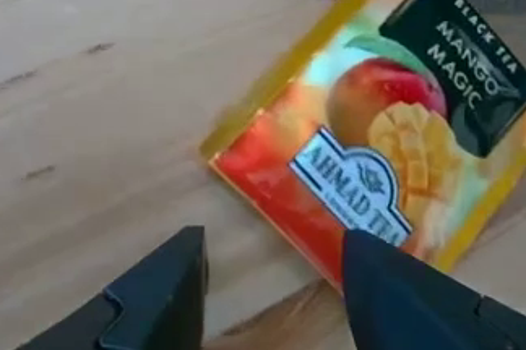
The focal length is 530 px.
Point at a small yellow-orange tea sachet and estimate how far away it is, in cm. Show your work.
Pixel: (387, 132)
Endpoints: (303, 40), (484, 221)
Apparent size = √((484 - 303)² + (221 - 40)²) = 256 px
Real size ≈ 6.3 cm
Depth = focal length × real size / apparent size = 530 × 6.3 / 256 = 13.0 cm
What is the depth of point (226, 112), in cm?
11.5
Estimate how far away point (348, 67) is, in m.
0.12
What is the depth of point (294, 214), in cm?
11.5
